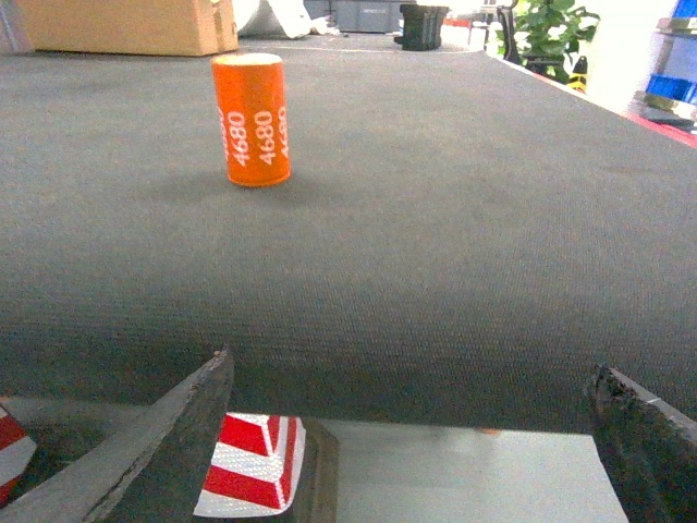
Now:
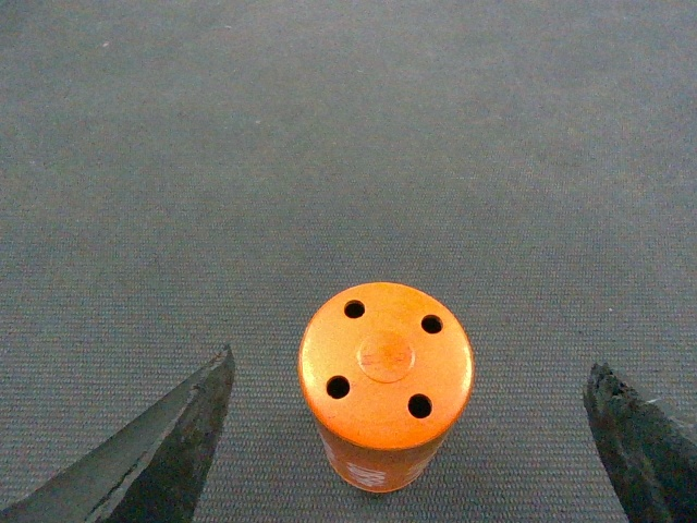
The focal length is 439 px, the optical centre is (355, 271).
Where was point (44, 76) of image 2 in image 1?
[110, 97]
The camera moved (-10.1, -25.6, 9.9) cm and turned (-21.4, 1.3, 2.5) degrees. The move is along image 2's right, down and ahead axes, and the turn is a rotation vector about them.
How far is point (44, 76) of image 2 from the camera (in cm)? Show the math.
Same point in image 1: (110, 97)
Lens distortion: small
Corrected for the turn = (110, 97) rotated by (21.4, -1.3, -2.5) degrees = (15, -128)
Parallax in y = -128 - 76 = -204 px
Pixels from centre = -128 - 271 = -399 px
Depth = (focal length * move down - pixels from centre * move ahead) / parallax = (439 * (-25.6) - (-399) * 9.9) / (-204) = (-11238.4 - (-3950.1)) / (-204) = -7288.3 / (-204) = 35.7 cm
